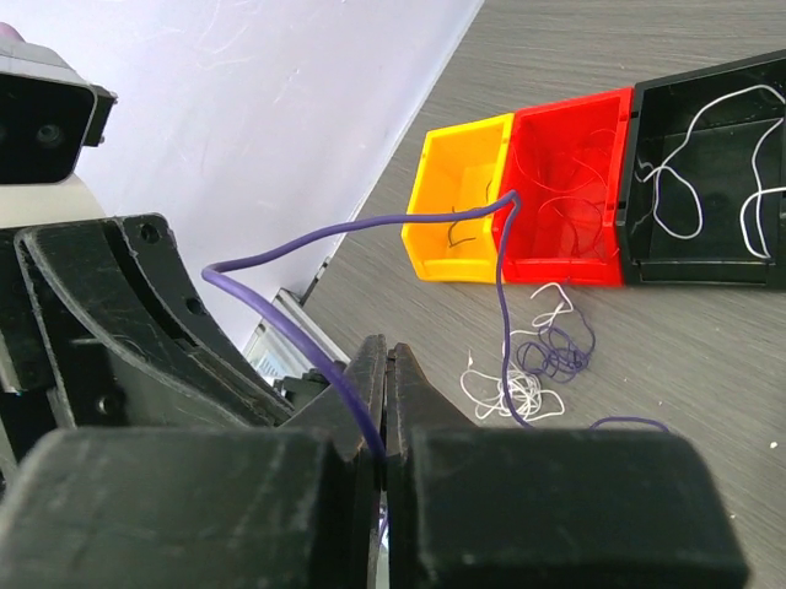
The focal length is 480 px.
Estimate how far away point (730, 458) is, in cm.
37.1
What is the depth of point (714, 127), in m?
0.45
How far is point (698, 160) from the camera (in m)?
0.45
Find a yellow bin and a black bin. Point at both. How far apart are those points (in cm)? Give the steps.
Yellow bin: pixel (462, 160), depth ≈ 60.8 cm
Black bin: pixel (714, 162), depth ≈ 44.0 cm
Difference across the image ≈ 21.6 cm
Depth difference = 60.8 - 44.0 = 16.8 cm
Straight-line distance = √(difference across the image² + depth difference²) = √(21.6² + 16.8²) = 27.4 cm
